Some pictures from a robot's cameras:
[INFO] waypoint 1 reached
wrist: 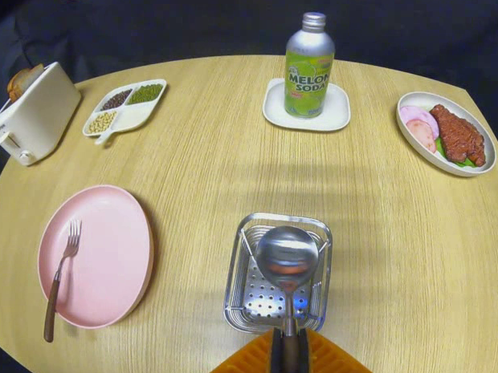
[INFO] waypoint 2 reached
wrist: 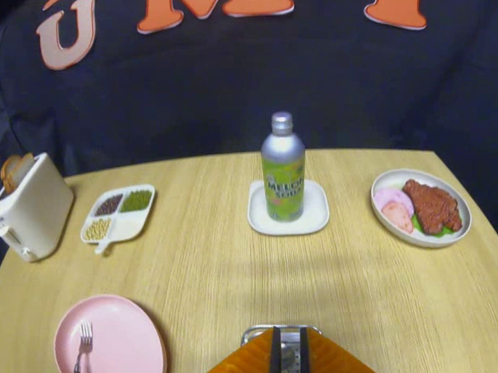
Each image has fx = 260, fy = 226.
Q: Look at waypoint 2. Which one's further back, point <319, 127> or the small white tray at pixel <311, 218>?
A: point <319, 127>
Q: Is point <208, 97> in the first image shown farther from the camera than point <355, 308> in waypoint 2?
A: yes
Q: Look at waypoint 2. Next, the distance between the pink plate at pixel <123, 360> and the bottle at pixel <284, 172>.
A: about 36.9 centimetres
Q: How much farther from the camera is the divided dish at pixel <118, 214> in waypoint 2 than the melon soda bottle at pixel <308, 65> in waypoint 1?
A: 19.1 centimetres
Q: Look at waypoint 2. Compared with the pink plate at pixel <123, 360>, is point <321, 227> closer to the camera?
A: no
